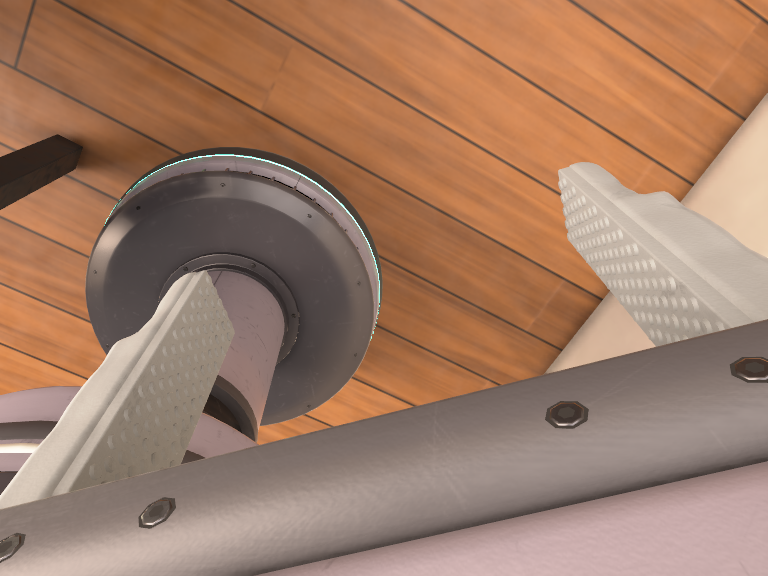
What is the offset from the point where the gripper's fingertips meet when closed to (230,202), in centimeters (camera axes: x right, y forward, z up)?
(-20.1, 58.8, 10.1)

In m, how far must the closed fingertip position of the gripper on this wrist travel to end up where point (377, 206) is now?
0.886

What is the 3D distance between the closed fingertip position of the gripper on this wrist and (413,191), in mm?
881

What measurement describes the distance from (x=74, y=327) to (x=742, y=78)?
4.186 feet

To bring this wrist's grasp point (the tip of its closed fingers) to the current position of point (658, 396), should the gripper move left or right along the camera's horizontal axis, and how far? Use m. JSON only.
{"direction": "right", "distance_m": 0.029}

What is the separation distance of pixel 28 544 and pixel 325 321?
77.8 centimetres

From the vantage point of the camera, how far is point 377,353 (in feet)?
3.906

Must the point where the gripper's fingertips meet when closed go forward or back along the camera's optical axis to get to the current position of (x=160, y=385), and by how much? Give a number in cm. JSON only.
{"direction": "back", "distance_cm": 4.5}

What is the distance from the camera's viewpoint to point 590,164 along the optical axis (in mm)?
169

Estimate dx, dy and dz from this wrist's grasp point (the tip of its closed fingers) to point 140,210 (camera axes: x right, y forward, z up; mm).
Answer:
(-321, 594, 92)

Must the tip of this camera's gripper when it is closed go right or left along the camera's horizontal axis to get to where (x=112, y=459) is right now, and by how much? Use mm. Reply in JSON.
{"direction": "left", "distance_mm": 53}

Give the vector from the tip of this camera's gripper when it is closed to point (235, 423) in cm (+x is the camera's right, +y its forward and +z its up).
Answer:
(-14.9, 40.6, -14.5)

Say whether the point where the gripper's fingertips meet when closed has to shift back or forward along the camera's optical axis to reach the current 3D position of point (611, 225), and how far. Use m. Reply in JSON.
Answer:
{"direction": "back", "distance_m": 0.049}

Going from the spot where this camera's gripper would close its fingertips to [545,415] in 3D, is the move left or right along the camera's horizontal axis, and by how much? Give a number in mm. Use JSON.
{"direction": "right", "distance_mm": 18}

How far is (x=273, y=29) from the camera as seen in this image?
0.934m

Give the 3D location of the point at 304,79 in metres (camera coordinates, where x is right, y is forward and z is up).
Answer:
(-0.129, 0.967, 0.339)

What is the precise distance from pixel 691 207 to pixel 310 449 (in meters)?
1.114

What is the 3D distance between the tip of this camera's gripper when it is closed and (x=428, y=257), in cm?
92.4

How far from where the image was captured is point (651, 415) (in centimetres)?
6.3

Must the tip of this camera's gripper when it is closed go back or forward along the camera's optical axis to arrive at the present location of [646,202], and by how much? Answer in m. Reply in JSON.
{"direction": "back", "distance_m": 0.050}
